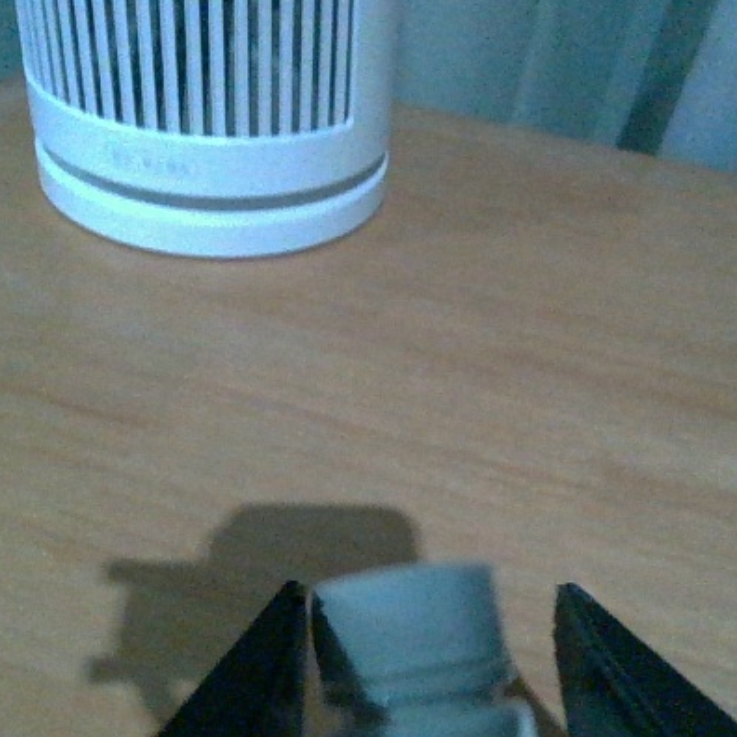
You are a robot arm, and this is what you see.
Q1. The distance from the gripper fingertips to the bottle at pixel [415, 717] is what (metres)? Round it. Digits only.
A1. 0.02

